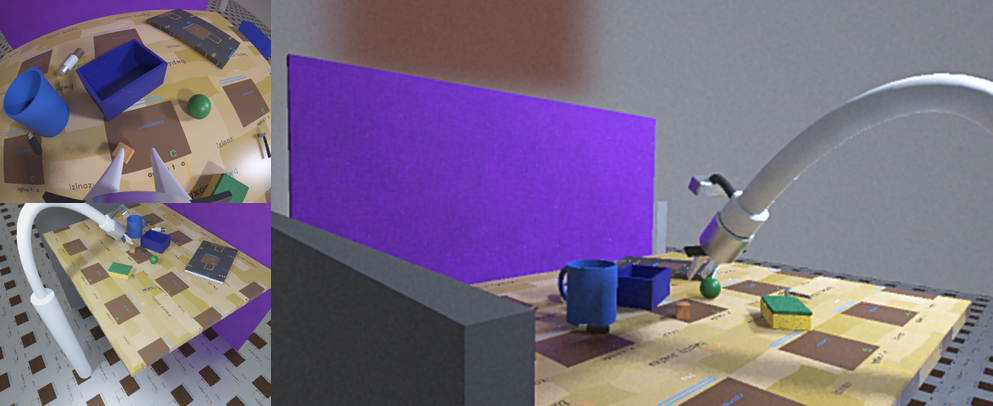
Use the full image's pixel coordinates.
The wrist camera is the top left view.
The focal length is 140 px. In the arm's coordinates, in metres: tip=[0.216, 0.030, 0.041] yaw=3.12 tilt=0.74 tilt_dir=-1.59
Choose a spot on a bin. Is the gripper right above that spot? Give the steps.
Bin: at (121, 74)
Going straight down, the gripper lands at: (137, 158)
Error right in the picture ≈ -0.028 m
Error up in the picture ≈ 0.150 m
Picture right, in the arm's axes = (cos(yaw), sin(yaw)) = (cos(3.12), sin(3.12)) = (-1.000, 0.022)
Picture up, in the arm's axes = (-sin(yaw), cos(yaw)) = (-0.022, -1.000)
Move = error right * picture right + error up * picture up = -0.028 * (-1.000, 0.022) + 0.150 * (-0.022, -1.000) = (0.025, -0.151) m
New position = tip + move = (0.216, 0.030) + (0.025, -0.151) = (0.241, -0.121) m
Length of the move = sqrt(0.025^2 + (-0.151)^2) = 0.153 m
Lined up (within 0.02 m)? 0.153 >= 0.02, so no
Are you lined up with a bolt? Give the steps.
Bolt: at (266, 144)
Going straight down, the gripper lands at: (137, 158)
Error right in the picture ≈ 0.244 m
Error up in the picture ≈ -0.010 m (measured in the arm's xy plane; from this camera angle, the point appears above the landing spot)
Picture right, in the arm's axes = (cos(yaw), sin(yaw)) = (cos(3.12), sin(3.12)) = (-1.000, 0.022)
Picture up, in the arm's axes = (-sin(yaw), cos(yaw)) = (-0.022, -1.000)
Move = error right * picture right + error up * picture up = 0.244 * (-1.000, 0.022) + (-0.010) * (-0.022, -1.000) = (-0.244, 0.015) m
New position = tip + move = (0.216, 0.030) + (-0.244, 0.015) = (-0.028, 0.045) m
Length of the move = sqrt((-0.244)^2 + 0.015^2) = 0.244 m
Lined up (within 0.02 m)? 0.244 >= 0.02, so no
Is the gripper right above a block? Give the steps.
Block: at (127, 151)
Going straight down, the gripper lands at: (137, 158)
Error right in the picture ≈ -0.013 m
Error up in the picture ≈ 0.007 m
Picture right, in the arm's axes = (cos(yaw), sin(yaw)) = (cos(3.12), sin(3.12)) = (-1.000, 0.022)
Picture up, in the arm's axes = (-sin(yaw), cos(yaw)) = (-0.022, -1.000)
Move = error right * picture right + error up * picture up = -0.013 * (-1.000, 0.022) + 0.007 * (-0.022, -1.000) = (0.013, -0.007) m
New position = tip + move = (0.216, 0.030) + (0.013, -0.007) = (0.229, 0.023) m
Length of the move = sqrt(0.013^2 + (-0.007)^2) = 0.015 m
Lined up (within 0.02 m)? 0.015 < 0.02, so yes
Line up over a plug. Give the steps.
Plug: at (35, 144)
Going straight down, the gripper lands at: (137, 158)
Error right in the picture ≈ -0.171 m
Error up in the picture ≈ 0.007 m
Picture right, in the arm's axes = (cos(yaw), sin(yaw)) = (cos(3.12), sin(3.12)) = (-1.000, 0.022)
Picture up, in the arm's axes = (-sin(yaw), cos(yaw)) = (-0.022, -1.000)
Move = error right * picture right + error up * picture up = -0.171 * (-1.000, 0.022) + 0.007 * (-0.022, -1.000) = (0.171, -0.011) m
New position = tip + move = (0.216, 0.030) + (0.171, -0.011) = (0.387, 0.019) m
Length of the move = sqrt(0.171^2 + (-0.011)^2) = 0.171 m
Lined up to begin with (within 0.02 m)? 0.171 >= 0.02, so no
